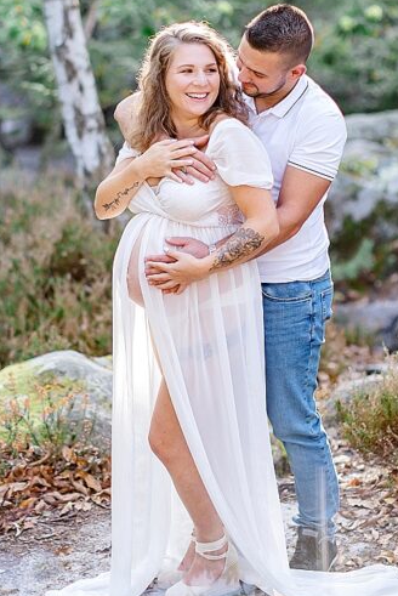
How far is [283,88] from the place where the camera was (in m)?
3.98

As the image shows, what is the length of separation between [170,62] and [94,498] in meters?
2.48

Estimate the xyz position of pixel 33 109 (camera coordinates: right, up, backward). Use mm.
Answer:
(-2306, 2619, -14886)

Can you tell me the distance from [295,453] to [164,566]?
2.86 ft

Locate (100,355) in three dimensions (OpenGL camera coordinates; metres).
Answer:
(-0.68, -0.39, -7.47)

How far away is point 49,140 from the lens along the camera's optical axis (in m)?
13.6

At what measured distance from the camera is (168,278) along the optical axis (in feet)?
13.1

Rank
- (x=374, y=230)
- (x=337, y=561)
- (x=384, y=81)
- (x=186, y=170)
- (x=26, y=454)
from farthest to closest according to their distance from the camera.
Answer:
(x=384, y=81)
(x=374, y=230)
(x=26, y=454)
(x=337, y=561)
(x=186, y=170)

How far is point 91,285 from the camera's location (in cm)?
805

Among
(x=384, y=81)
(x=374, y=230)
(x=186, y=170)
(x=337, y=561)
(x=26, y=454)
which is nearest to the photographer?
(x=186, y=170)

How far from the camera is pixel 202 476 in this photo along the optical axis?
4285 mm

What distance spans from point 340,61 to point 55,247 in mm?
7010

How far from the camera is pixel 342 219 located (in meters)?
9.44

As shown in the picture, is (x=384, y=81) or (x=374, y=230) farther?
(x=384, y=81)

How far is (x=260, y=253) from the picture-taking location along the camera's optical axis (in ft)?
12.9

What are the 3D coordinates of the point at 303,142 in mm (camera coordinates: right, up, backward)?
(385, 569, -3911)

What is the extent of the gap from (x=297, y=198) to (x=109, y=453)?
2.43m

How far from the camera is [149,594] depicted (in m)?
4.68

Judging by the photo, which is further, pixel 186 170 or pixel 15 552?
pixel 15 552

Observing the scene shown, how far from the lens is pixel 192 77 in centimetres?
393

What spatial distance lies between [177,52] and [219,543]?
2010 mm

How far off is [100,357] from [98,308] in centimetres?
66

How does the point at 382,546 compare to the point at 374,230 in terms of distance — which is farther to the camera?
the point at 374,230
